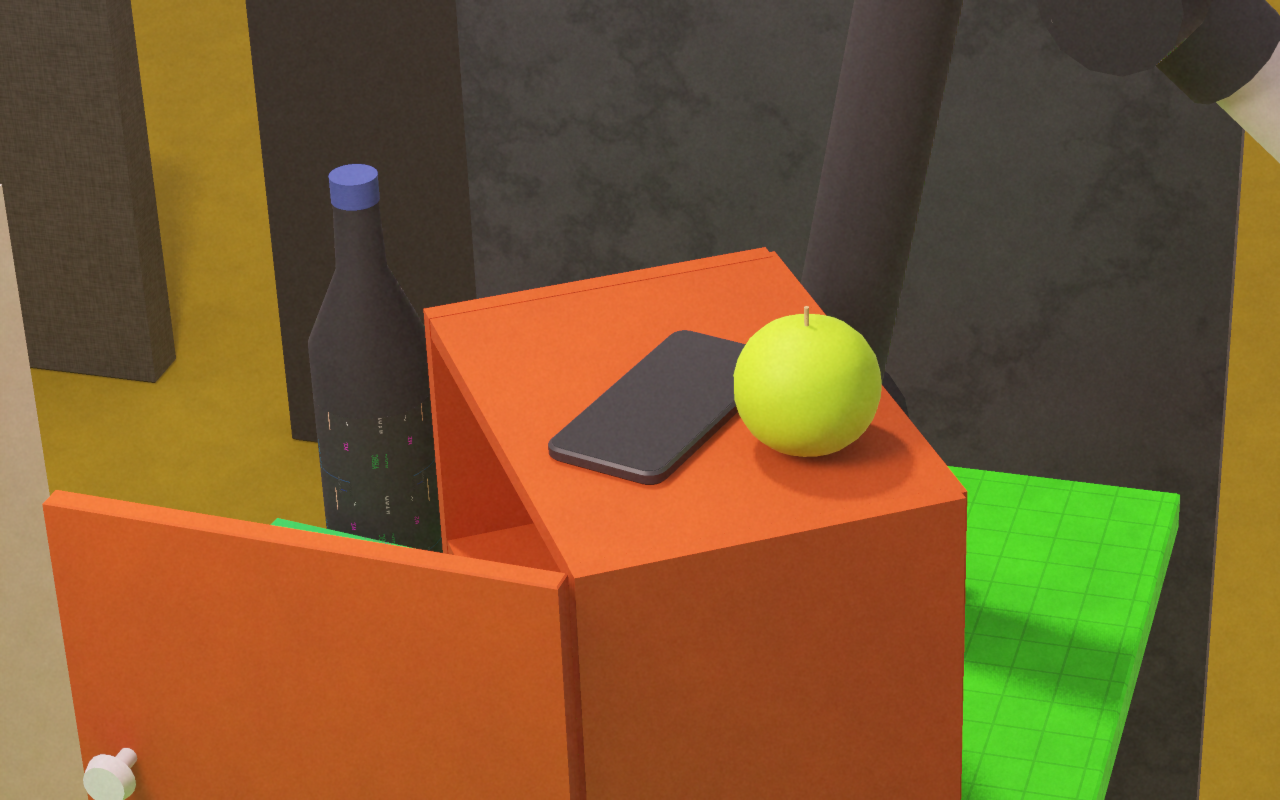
The bottle @ (372, 384) and the phone @ (655, 411) are 0.4m apart.
The spot at pixel (302, 431) and the spot at pixel (674, 458) are 2.2m apart.
The spot at pixel (167, 781) and the spot at pixel (630, 229) are 0.8m apart.
The spot at pixel (1268, 30) and the spot at pixel (206, 558) are 0.6m apart.
